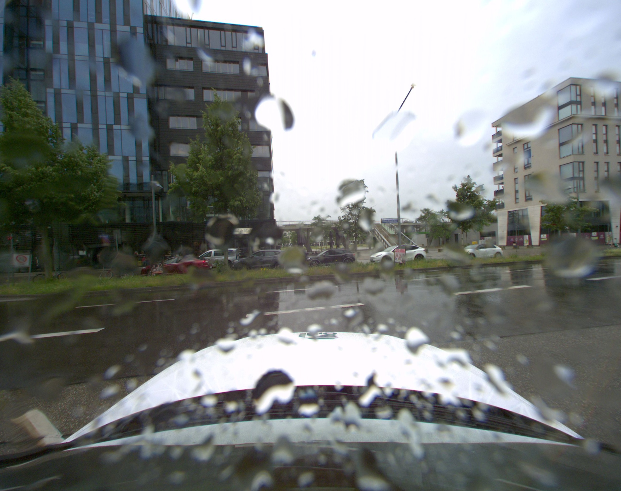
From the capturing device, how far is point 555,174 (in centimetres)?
3739

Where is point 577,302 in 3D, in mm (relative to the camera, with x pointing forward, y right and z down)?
(5405, 6101, 1330)

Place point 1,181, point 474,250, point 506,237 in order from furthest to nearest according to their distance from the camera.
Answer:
point 506,237
point 474,250
point 1,181

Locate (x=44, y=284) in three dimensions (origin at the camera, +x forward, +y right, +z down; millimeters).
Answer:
(13225, -15400, 2250)

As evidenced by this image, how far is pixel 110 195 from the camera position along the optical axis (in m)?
14.3

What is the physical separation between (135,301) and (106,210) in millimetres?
9787

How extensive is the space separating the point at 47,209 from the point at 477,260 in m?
26.6

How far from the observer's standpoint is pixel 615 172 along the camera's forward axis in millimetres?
36032

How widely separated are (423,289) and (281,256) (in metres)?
11.4

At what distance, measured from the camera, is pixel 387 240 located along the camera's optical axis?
37.4 meters

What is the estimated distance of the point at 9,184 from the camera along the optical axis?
1160 cm

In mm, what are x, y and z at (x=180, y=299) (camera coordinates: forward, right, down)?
(11032, -6384, 2611)

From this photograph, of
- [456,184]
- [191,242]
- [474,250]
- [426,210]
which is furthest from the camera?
[426,210]

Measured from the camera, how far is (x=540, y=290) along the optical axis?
675 centimetres

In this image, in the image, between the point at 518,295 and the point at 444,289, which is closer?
the point at 518,295

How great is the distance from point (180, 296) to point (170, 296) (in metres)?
0.55

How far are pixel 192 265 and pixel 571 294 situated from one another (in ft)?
61.1

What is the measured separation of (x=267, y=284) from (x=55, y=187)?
41.4ft

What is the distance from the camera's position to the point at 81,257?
25.8 m

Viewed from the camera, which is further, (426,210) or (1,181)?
(426,210)

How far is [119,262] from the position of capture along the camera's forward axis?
919 inches

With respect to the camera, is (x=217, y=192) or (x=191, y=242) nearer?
(x=217, y=192)

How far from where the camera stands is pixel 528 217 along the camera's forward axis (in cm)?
4221
